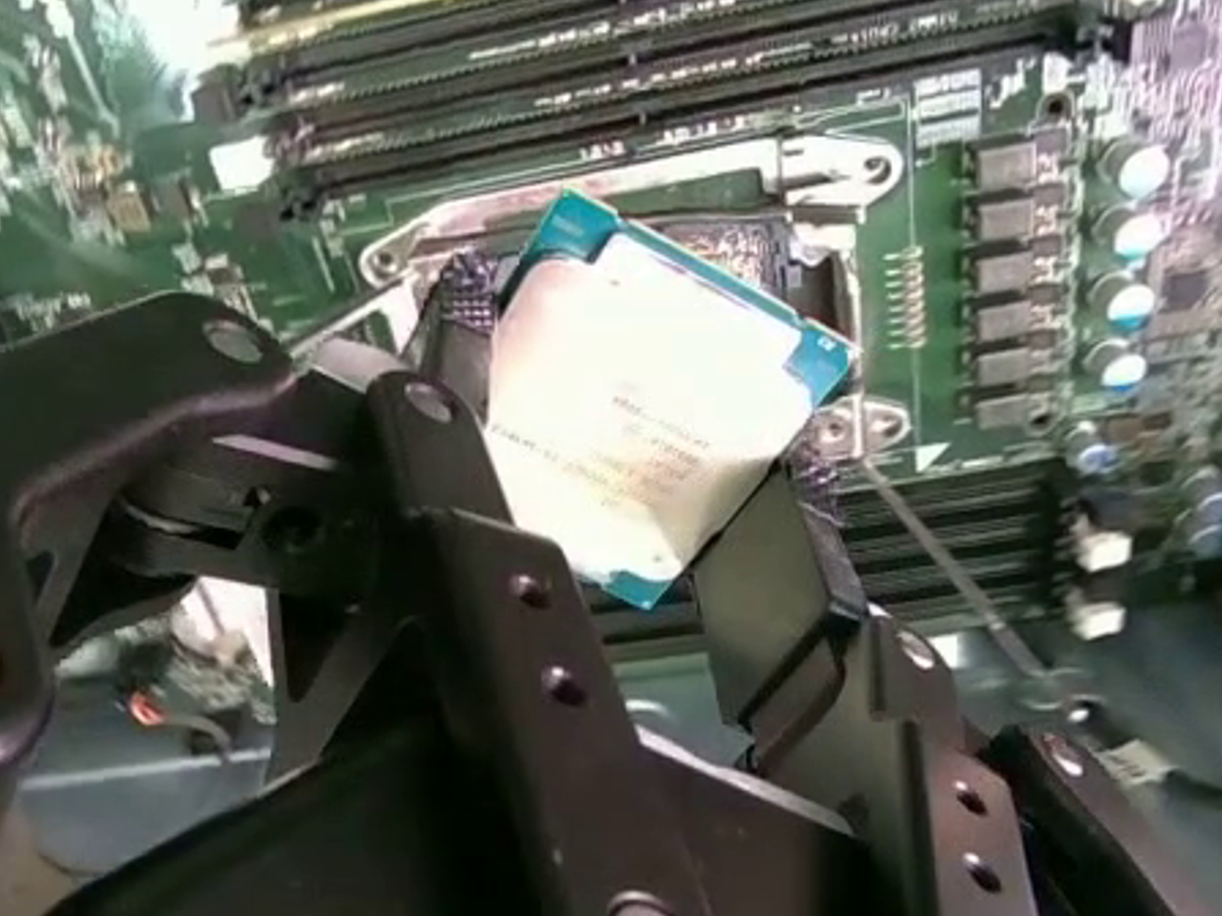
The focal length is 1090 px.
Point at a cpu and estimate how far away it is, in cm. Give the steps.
Location: (643, 408)
Opposite edges: (493, 329), (758, 482)
Size in pixels = √((758 - 493)² + (482 - 329)²) = 306 px
Real size ≈ 4.3 cm
Distance = focal length · real size / size in pixels = 1090 · 4.3 / 306 = 15.3 cm
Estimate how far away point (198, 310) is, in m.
0.10
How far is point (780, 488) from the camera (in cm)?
14.8
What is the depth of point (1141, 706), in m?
0.23
